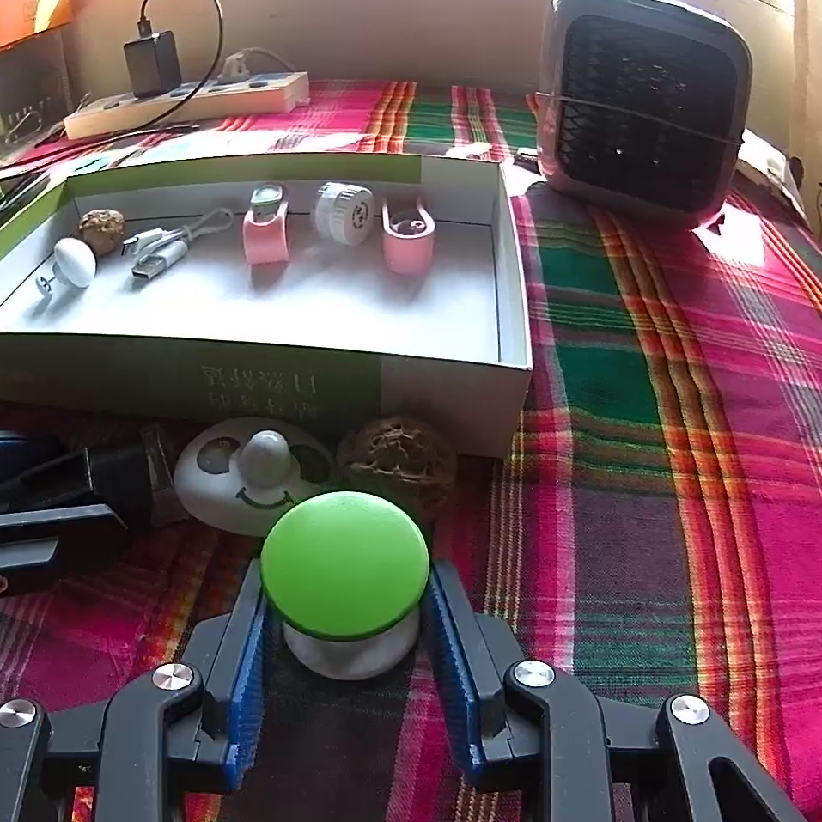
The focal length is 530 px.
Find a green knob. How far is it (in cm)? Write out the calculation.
Position in the image: (344, 560)
Endpoints: (278, 615), (427, 551)
Apparent span = √((427 - 278)² + (615 - 551)²) = 162 px
Physical span ≈ 3.1 cm
Distance = focal length × physical span / apparent span = 530 × 3.1 / 162 = 10.1 cm
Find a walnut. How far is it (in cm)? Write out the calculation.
Position in the image: (395, 464)
Endpoints: (351, 433), (450, 494)
Apparent span = √((450 - 351)² + (494 - 433)²) = 116 px
Physical span ≈ 2.9 cm
Distance = focal length × physical span / apparent span = 530 × 2.9 / 116 = 13.2 cm
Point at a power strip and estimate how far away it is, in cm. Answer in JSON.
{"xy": [202, 104], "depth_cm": 39.9}
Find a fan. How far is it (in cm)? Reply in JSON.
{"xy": [647, 103], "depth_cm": 19.5}
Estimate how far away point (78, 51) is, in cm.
49.5
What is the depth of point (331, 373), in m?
0.14
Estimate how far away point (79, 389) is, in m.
0.16
